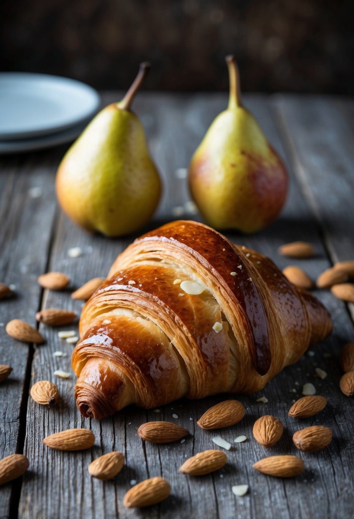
[INFO] the almond at x=70, y=439 width, estimated: 0.010 m
[INFO] the pear at x=236, y=170 overall length: 0.110 m
[INFO] the pear stem at x=233, y=83 to the baked croissant at x=188, y=322 straight line: 0.220 m
